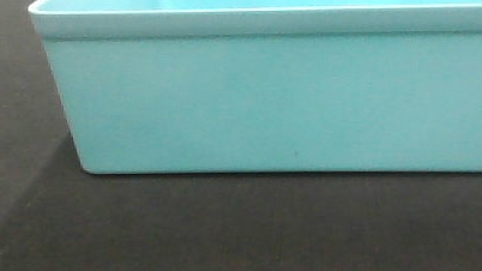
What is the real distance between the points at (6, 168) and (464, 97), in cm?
26.7
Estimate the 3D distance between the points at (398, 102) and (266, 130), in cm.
7.3
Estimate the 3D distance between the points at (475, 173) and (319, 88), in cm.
10.1
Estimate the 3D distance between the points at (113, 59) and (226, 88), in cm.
5.9
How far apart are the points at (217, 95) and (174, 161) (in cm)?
4.8
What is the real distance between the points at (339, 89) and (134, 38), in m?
0.108
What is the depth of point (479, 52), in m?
0.299
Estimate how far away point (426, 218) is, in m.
0.299
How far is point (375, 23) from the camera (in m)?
0.291
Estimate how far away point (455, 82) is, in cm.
30.6
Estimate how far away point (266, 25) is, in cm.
29.4
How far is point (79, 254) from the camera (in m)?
0.279
